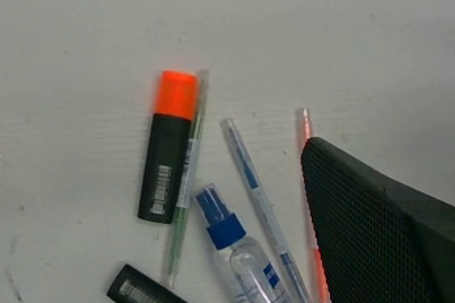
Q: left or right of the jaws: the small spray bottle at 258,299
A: right
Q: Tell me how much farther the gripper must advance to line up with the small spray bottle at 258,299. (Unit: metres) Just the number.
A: 0.035
